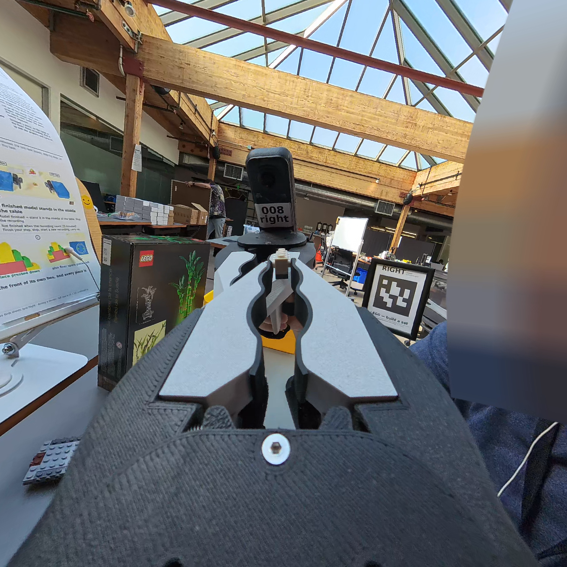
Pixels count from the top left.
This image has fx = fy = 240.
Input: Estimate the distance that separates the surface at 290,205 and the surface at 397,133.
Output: 500.7 cm
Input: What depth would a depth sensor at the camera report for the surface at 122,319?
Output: 36.6 cm
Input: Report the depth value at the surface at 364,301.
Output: 110.8 cm
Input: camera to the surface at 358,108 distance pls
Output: 400.8 cm
